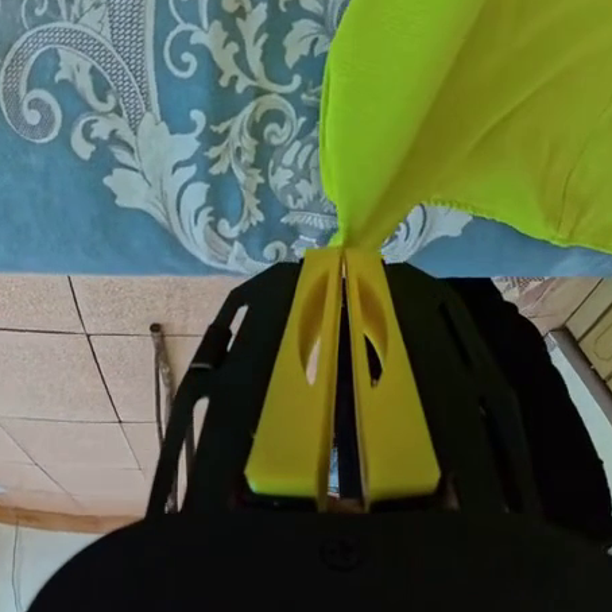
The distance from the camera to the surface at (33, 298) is 1.03 m.
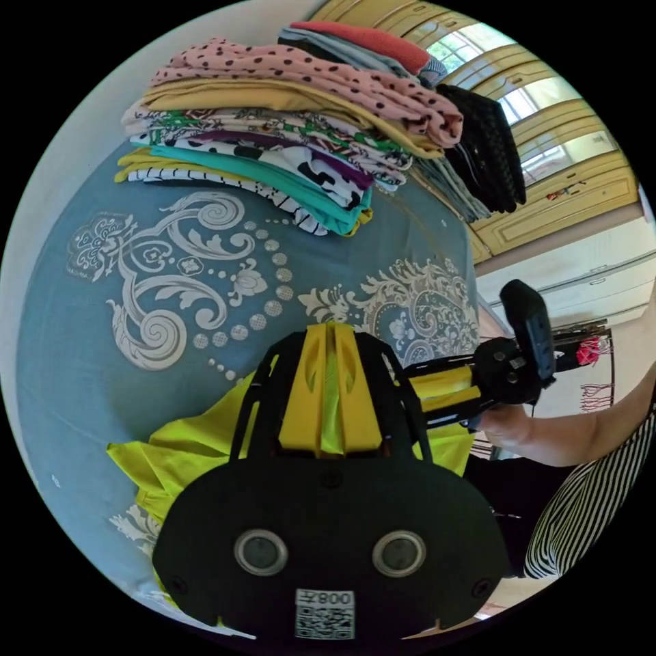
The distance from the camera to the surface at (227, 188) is 0.22 m.
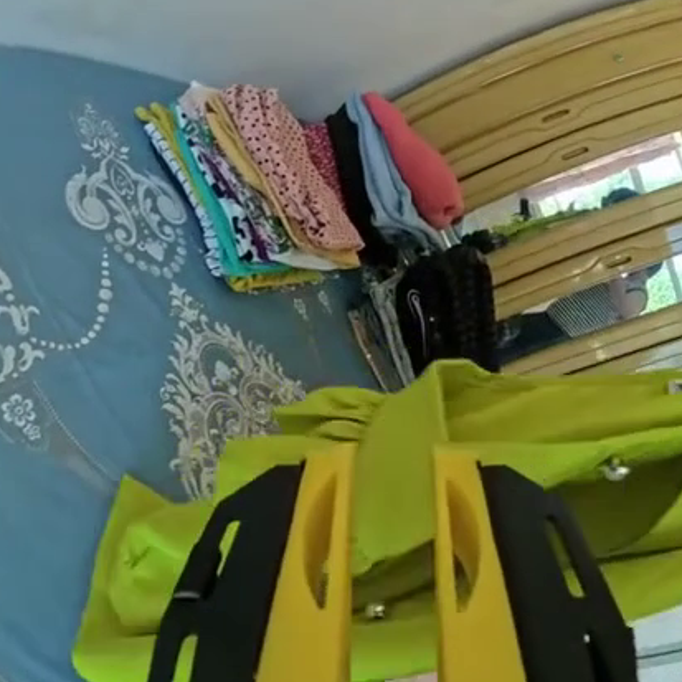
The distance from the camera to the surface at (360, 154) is 1.25 m.
